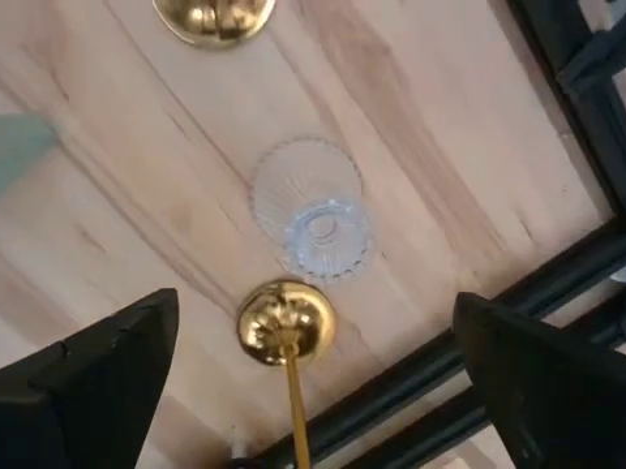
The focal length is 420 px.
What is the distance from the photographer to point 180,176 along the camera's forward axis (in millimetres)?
248

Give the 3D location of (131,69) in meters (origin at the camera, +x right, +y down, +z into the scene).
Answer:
(-0.101, -0.091, 0.226)

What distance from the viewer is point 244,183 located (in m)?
0.26

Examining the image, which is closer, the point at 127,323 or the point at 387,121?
the point at 127,323

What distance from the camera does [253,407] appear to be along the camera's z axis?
1.007 feet

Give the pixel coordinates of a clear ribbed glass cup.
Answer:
(309, 207)

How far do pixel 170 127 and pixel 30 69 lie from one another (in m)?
0.08

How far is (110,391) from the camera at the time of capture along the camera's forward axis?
0.226ft

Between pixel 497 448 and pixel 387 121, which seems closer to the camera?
pixel 387 121

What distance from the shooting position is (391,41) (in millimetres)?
242

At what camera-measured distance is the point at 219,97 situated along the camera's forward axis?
23.8 cm

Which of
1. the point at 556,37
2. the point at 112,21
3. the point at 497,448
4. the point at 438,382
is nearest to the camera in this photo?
the point at 112,21

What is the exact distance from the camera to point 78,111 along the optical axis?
22.8 centimetres

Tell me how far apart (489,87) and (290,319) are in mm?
188

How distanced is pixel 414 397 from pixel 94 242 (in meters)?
0.24

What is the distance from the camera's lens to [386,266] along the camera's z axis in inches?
11.27

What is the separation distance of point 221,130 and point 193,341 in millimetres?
143

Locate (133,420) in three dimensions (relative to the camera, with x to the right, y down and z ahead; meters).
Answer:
(-0.035, 0.036, 0.079)
